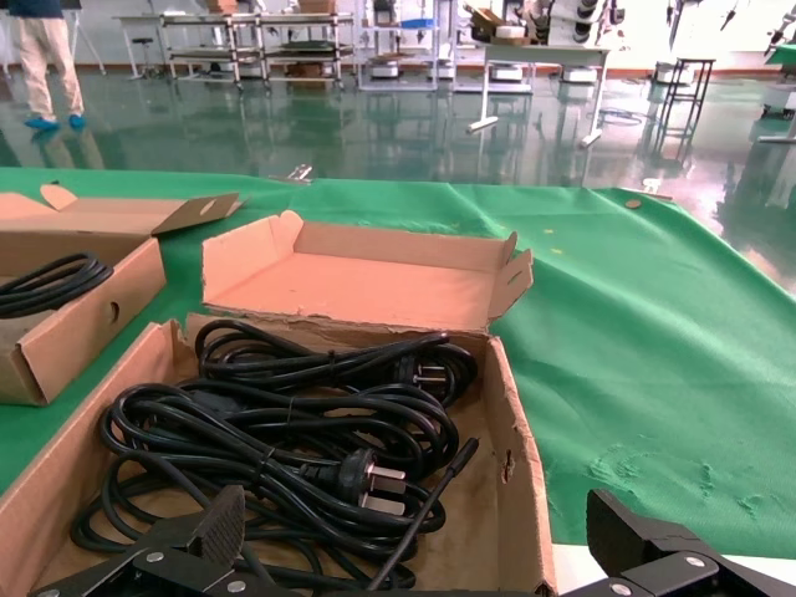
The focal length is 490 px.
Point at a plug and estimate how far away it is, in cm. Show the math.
Position in the image: (355, 478)
Opposite edges: (347, 502), (365, 449)
Span in the image = sqrt((365 - 347)^2 + (502 - 449)^2) = 56 px
True span ≈ 2.7 cm
Distance = focal length * true span / span in the image = 490 * 2.7 / 56 = 23.6 cm
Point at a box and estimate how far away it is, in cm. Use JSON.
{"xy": [47, 347], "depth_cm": 34.0}
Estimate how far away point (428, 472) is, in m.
0.28
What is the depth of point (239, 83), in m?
4.85
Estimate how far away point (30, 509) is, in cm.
23.2
